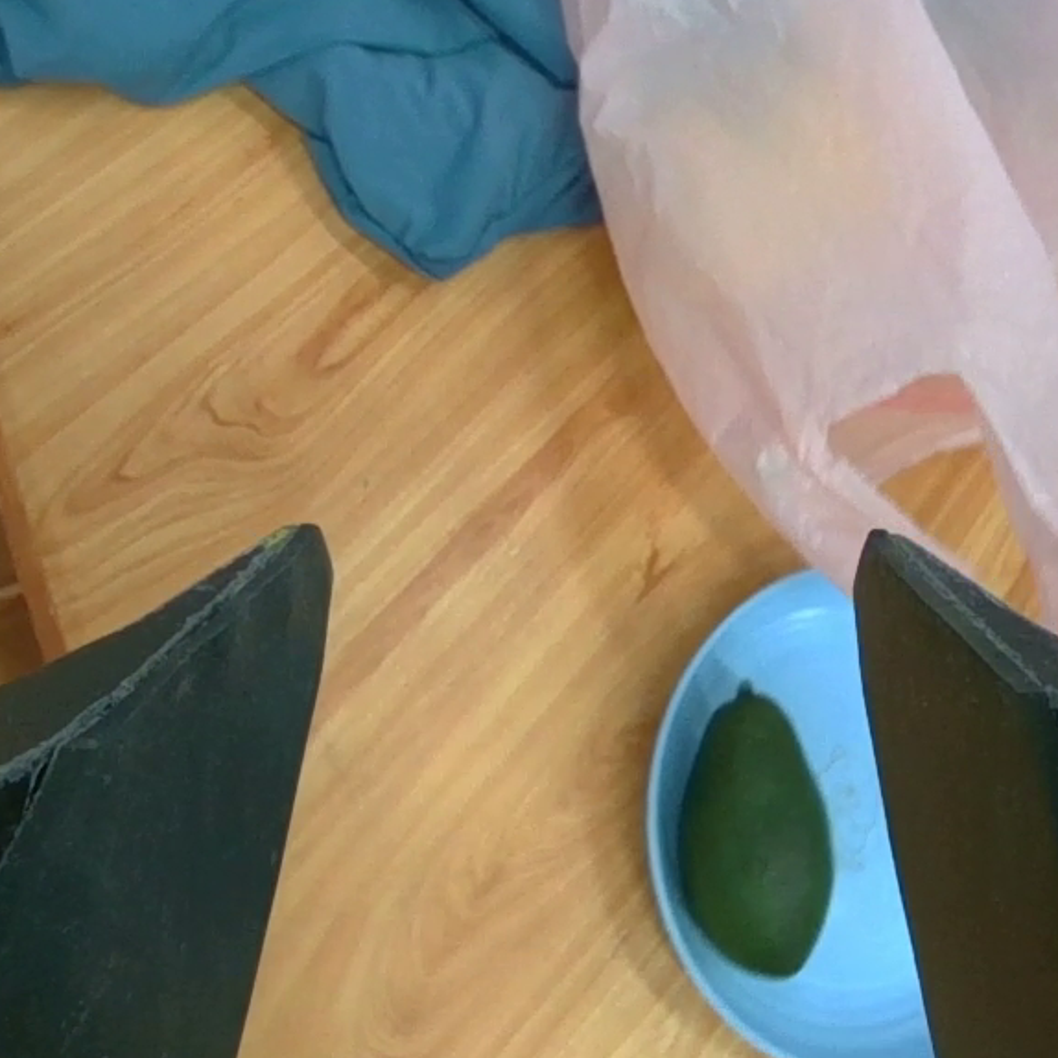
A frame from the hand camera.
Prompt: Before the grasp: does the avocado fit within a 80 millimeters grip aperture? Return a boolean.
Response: True

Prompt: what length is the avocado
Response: 99 millimeters end to end.

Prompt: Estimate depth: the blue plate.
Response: Roughly 469 millimeters.

